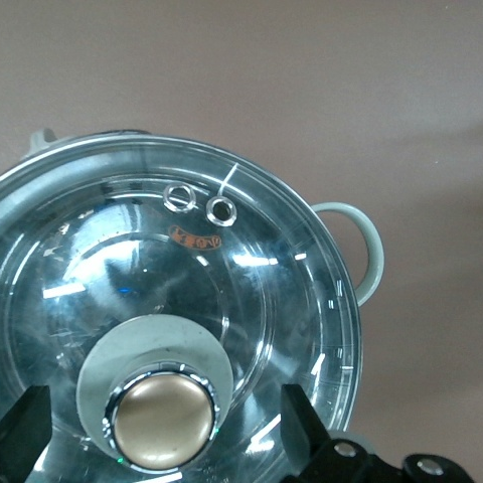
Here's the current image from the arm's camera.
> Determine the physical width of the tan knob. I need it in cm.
approximately 4.0 centimetres
